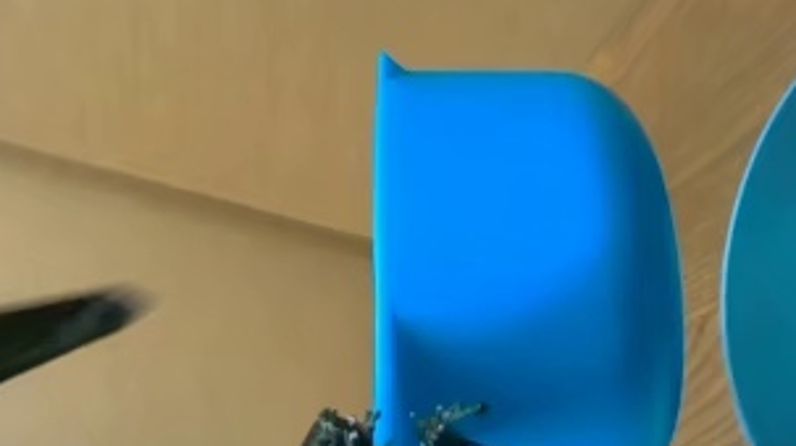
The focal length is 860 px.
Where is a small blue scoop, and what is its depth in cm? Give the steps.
Pixel: (531, 316)
Edges: (376, 287), (679, 287)
Size in pixels = 679 − 376 = 303 px
Physical size ≈ 4.4 cm
Depth = focal length × physical size ÷ size in pixels = 860 × 4.4 ÷ 303 = 12.5 cm
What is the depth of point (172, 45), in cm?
69.1
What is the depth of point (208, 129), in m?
0.79
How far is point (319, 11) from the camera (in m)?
0.65
